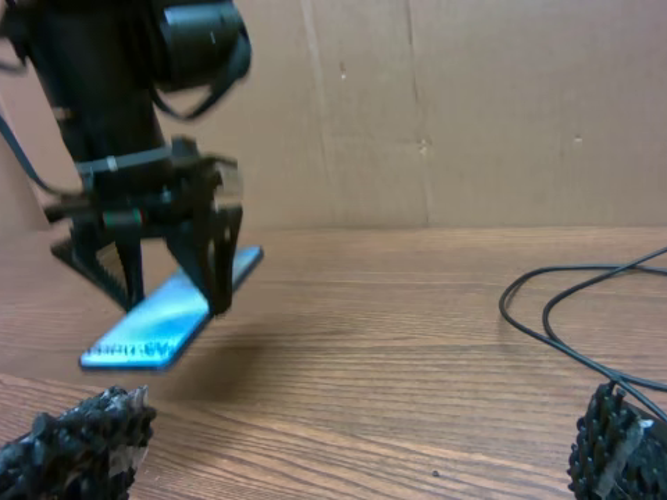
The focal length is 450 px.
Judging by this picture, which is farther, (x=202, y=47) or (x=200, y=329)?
(x=200, y=329)

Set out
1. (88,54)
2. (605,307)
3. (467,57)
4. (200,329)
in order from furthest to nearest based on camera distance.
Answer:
(467,57)
(605,307)
(200,329)
(88,54)

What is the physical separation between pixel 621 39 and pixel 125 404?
1.891 ft

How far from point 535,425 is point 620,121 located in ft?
1.259

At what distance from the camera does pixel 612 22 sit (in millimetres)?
461

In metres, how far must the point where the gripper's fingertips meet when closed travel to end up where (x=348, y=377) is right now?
0.306

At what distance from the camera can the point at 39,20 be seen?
252 mm

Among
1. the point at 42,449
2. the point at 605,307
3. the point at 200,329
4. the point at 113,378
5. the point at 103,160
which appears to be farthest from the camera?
the point at 113,378

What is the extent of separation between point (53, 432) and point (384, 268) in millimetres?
496

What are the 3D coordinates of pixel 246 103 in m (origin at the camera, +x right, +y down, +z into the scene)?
(-0.129, -0.222, 0.691)

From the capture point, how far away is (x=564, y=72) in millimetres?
499

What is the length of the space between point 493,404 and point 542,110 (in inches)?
14.59

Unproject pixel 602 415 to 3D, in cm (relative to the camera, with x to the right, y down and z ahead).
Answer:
(5.3, 3.3, 8.4)

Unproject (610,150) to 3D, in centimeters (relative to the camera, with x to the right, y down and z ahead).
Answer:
(33.1, -11.9, 51.1)

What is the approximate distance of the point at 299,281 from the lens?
57.4 cm

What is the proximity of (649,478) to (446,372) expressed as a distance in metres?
0.310

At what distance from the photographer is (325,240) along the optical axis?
67.7 cm

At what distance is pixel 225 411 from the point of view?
0.383 meters

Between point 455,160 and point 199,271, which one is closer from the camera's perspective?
point 199,271

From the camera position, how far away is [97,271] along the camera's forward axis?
33.6 centimetres

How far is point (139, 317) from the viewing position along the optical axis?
342 mm

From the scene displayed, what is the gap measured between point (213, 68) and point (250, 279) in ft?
1.124

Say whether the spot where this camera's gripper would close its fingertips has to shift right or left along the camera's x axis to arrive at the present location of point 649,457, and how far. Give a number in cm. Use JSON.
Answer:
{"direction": "right", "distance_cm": 4.5}

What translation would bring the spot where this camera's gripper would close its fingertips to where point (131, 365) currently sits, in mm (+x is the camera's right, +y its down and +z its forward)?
(-136, 40, 204)

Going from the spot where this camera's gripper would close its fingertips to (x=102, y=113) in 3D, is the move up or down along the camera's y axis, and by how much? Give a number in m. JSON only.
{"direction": "up", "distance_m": 0.115}

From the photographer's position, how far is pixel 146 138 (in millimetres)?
290

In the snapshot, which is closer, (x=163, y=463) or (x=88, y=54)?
(x=88, y=54)
